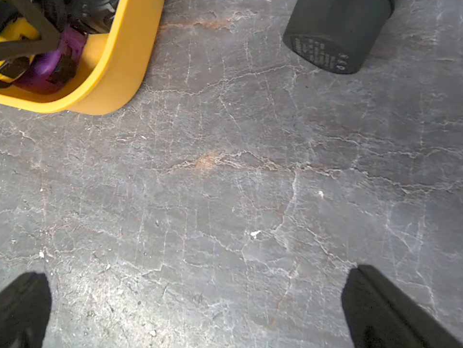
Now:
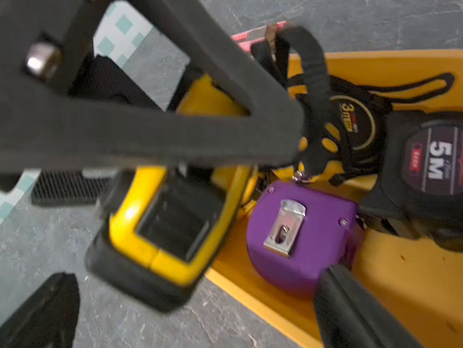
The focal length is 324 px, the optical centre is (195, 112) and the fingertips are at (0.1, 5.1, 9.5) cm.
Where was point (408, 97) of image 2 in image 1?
out of view
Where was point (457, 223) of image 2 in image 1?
[110, 10]
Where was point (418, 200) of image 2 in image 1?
[92, 0]
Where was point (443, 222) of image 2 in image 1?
[104, 11]
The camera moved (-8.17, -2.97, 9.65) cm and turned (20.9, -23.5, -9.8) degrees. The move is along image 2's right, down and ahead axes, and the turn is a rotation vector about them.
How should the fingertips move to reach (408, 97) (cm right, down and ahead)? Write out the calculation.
In image 1: out of view, so can't triangulate
Estimated depth ≈ 20.8 cm
Right of the camera = (x − centre x) × depth ÷ focal length = (408 − 195) × 20.8 ÷ 324 = 13.7 cm
Down from the camera = (y − centre y) × depth ÷ focal length = (97 − 112) × 20.8 ÷ 324 = -1.0 cm
Offset = (right, down, depth) − fingertips = (13.7, -1.0, 20.8) − (0.1, 5.1, 9.5) = (13.6, -6.1, 11.3) cm
Between the fingers? no
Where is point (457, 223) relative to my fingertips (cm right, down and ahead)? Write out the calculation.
In image 1: (110, 10)
Lens distortion: small
With the camera's turn undone = (110, 10) rotated by (-20.9, 23.5, 9.8) degrees = (254, 132)
Shift in x = 254 − 457 = -203 px
Pixels from centre = 254 − 195 = 59 px
Depth = (focal length × move right − pixels from centre × move ahead) ÷ shift = (324 × (-8.17) − 59 × 9.65) ÷ (-203) = (-2647.08 − 569.35) ÷ (-203) = -3216.43 ÷ (-203) = 15.8 cm
Right of the camera ≈ 12.8 cm
Down from the camera ≈ 5.1 cm
Offset = (right, down, depth) − fingertips = (12.8, 5.1, 15.8) − (0.1, 5.1, 9.5) = (12.7, 0.0, 6.3) cm
Between the fingers? no
